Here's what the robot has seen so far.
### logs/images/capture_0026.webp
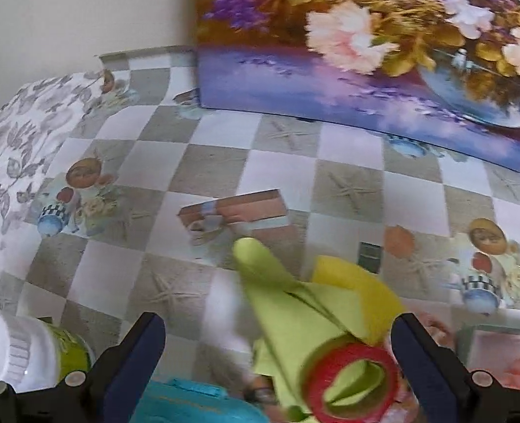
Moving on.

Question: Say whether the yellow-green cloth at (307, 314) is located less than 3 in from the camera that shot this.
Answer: No

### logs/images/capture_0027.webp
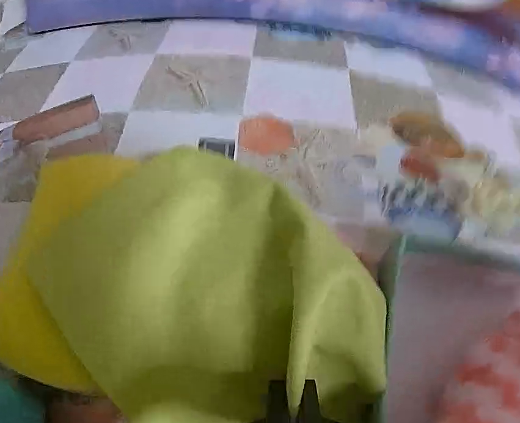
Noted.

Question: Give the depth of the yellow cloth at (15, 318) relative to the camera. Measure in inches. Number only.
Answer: 4.6

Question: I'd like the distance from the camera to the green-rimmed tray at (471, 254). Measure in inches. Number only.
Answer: 5.9

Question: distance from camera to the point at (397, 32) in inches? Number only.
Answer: 10.6

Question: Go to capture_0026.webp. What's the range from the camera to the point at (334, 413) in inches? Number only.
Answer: 5.6

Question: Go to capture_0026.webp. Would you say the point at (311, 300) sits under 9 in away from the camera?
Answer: Yes

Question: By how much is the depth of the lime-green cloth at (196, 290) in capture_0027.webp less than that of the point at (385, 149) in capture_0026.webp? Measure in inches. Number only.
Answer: 6.7

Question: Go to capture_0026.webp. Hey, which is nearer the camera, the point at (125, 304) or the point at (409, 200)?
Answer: point at (125, 304)

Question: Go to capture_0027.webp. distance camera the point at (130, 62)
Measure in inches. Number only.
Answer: 9.5

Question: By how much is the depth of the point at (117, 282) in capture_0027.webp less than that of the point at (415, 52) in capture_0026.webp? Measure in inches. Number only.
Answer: 4.5

